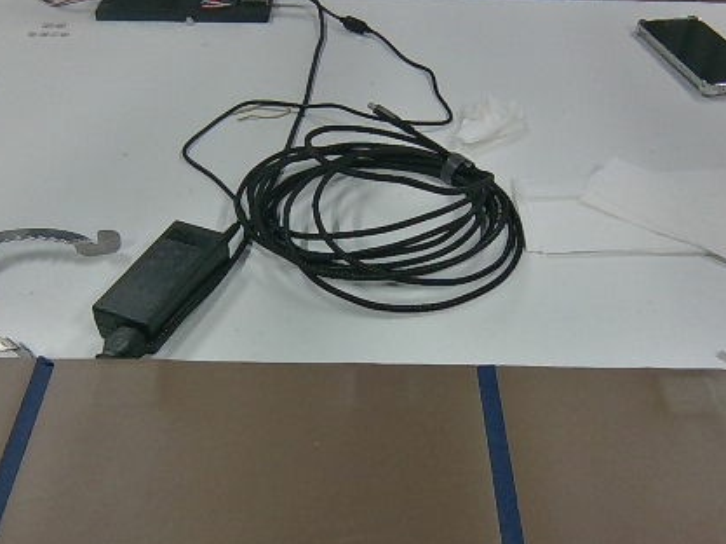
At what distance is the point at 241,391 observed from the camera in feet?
1.386

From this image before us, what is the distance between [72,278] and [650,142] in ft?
1.718

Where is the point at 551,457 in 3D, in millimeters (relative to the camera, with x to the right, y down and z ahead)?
(93, 91, 391)

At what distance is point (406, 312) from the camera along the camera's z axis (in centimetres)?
58.2

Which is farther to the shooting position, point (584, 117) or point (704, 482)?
point (584, 117)

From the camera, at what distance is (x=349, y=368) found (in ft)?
1.426

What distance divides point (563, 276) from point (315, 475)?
30.4 cm

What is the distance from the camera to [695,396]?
0.419m

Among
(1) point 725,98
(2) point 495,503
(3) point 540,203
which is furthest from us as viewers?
(1) point 725,98

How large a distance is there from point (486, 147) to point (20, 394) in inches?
18.73

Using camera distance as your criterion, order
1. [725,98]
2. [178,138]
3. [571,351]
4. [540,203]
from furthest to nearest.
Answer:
[725,98]
[178,138]
[540,203]
[571,351]

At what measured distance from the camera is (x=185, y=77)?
2.760 feet

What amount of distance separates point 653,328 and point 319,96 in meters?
0.410

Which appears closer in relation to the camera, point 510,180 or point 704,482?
point 704,482

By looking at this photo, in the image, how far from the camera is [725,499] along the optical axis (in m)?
0.373

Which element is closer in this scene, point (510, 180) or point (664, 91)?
point (510, 180)

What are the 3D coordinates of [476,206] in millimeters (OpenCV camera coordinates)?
(91, -52, 652)

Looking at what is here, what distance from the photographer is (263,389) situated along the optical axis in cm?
42.4

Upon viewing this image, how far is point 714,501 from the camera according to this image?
0.372 metres

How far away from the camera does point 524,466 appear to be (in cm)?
38.7

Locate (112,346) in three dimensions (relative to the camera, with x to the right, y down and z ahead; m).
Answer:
(-0.163, 0.048, 0.525)

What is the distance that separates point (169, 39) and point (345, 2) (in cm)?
21.7

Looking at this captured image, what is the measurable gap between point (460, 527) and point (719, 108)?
2.002ft
